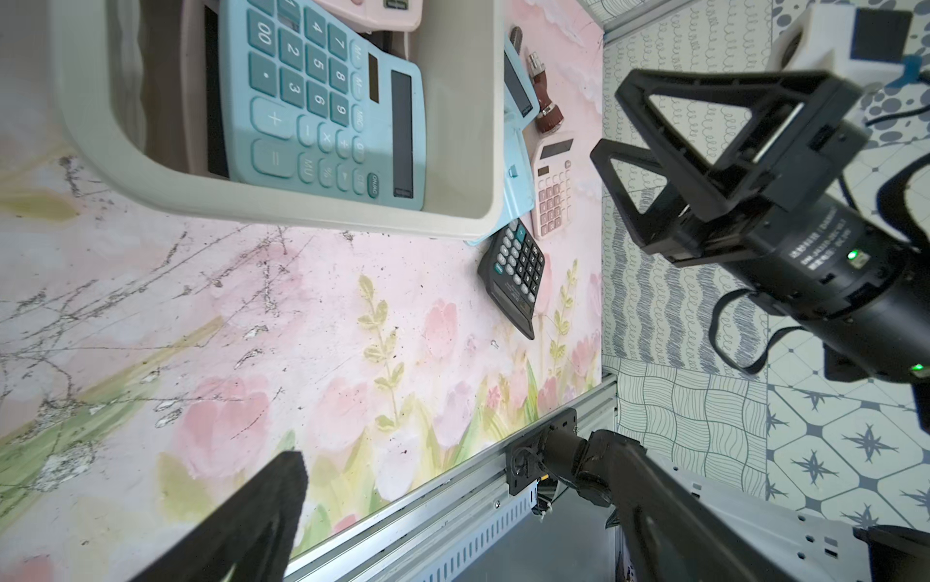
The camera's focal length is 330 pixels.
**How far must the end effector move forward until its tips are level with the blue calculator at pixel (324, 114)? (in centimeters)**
18.3

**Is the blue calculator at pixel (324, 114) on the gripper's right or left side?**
left

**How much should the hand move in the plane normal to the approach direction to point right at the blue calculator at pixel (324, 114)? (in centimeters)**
left by 9.1, up by 8.4

